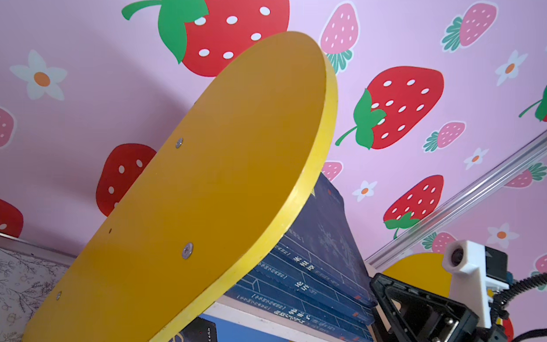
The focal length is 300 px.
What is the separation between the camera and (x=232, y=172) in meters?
0.19

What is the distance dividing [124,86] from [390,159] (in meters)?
0.57

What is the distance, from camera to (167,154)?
298mm

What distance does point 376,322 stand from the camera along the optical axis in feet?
0.98

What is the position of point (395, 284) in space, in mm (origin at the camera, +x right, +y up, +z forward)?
(113, -100, 274)

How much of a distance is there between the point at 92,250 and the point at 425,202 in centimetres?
82.3

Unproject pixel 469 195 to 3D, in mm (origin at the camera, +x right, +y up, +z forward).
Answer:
(539, -70, 859)

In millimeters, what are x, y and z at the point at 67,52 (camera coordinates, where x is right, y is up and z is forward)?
(-274, 146, 389)

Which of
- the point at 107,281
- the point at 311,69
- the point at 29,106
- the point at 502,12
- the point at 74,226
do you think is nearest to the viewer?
the point at 311,69

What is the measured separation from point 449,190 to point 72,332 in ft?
2.97

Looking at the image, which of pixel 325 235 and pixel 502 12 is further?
pixel 502 12

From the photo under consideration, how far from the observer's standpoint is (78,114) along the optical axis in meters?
0.43

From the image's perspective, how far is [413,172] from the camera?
2.500 ft

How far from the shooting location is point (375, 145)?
670 millimetres

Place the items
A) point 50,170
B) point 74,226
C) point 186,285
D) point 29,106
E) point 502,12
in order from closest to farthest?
point 186,285, point 29,106, point 50,170, point 74,226, point 502,12

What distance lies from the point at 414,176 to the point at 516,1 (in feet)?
1.14

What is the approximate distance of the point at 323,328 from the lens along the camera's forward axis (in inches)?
9.09

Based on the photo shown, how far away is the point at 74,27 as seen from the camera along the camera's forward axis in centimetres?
37.8

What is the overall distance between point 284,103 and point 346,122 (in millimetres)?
441

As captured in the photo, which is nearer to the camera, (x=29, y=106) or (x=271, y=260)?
(x=271, y=260)

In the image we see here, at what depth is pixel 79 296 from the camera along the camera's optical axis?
0.29 m

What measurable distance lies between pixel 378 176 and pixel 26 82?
68.8cm

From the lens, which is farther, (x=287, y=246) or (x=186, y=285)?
(x=287, y=246)
